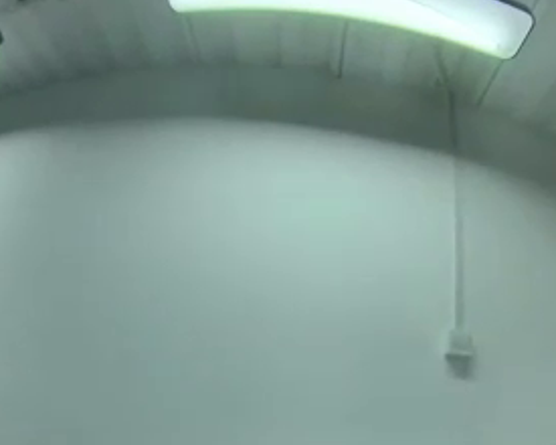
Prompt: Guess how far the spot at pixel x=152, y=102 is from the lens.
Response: 156.8 centimetres

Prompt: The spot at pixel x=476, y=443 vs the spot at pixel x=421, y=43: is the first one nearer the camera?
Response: yes

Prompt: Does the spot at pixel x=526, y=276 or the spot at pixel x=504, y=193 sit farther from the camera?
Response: the spot at pixel x=504, y=193

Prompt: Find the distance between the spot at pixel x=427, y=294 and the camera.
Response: 92.6 centimetres

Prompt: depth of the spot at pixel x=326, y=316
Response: 92.9 centimetres

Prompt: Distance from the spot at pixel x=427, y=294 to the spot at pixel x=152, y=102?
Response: 152.3 centimetres

